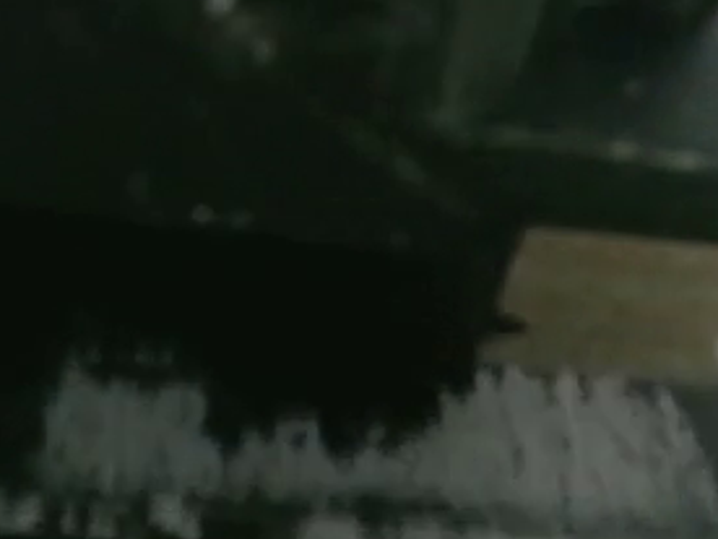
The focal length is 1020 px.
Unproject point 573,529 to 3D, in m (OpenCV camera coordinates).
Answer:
(0.009, 0.011, 0.044)

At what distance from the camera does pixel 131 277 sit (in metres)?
0.049

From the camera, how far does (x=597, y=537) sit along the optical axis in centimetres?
4.4

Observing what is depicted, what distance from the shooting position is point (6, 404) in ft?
0.142

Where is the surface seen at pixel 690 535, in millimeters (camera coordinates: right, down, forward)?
(15, 12, 44)

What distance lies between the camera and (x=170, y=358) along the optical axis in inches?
1.84

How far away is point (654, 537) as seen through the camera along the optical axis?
44 millimetres

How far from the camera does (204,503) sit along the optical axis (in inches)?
1.65

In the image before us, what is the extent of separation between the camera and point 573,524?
0.144ft

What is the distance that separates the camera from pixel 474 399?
4.8 cm

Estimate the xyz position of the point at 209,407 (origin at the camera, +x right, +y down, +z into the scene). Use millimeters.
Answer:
(-7, 6, 45)

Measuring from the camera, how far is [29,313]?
4.6 cm
